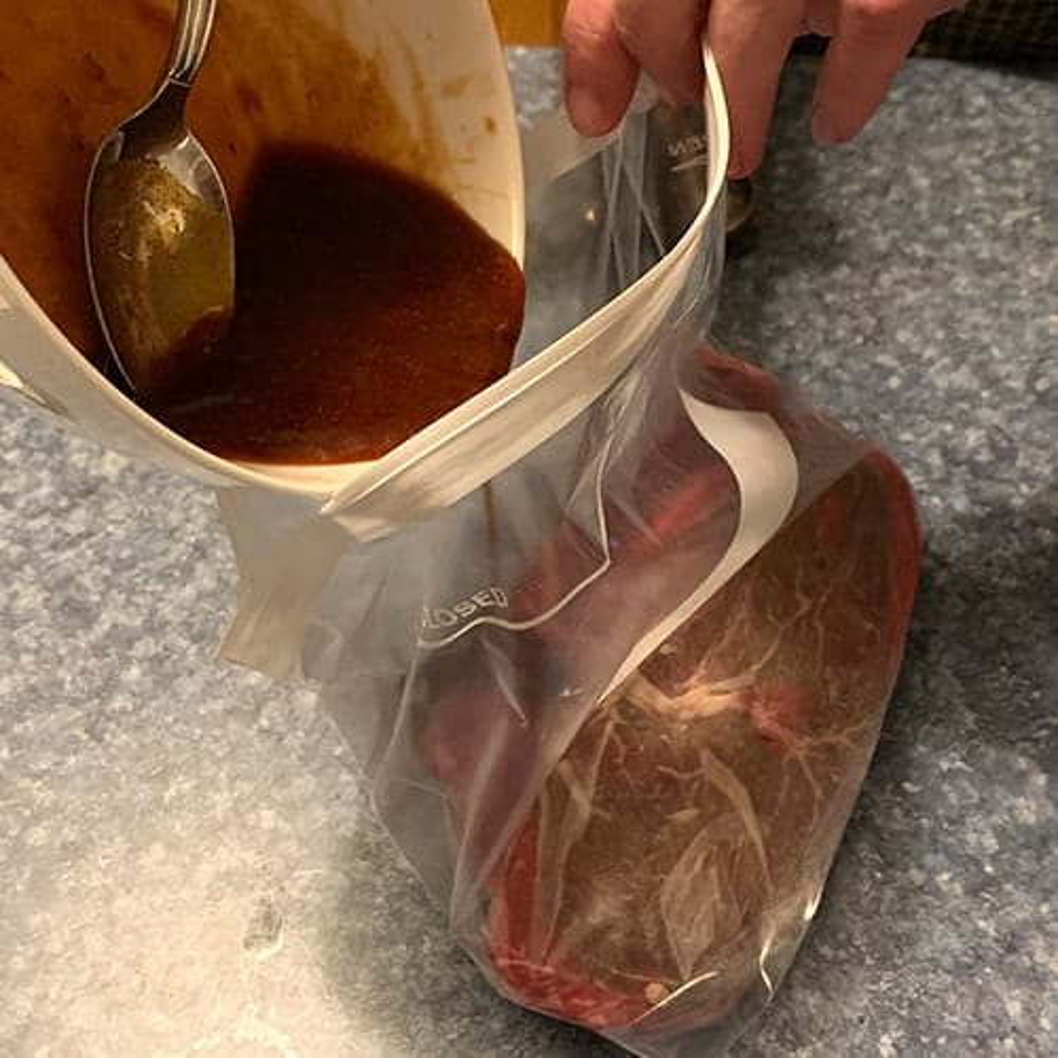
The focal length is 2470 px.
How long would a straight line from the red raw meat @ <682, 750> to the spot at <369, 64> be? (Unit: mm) 223 mm
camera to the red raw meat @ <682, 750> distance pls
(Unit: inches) 29.3 in
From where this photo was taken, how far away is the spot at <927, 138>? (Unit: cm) 93.1 cm
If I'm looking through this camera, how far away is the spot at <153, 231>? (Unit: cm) 66.1 cm
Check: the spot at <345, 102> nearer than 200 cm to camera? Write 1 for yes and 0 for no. 1
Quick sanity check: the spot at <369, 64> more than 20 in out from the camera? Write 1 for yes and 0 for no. 1
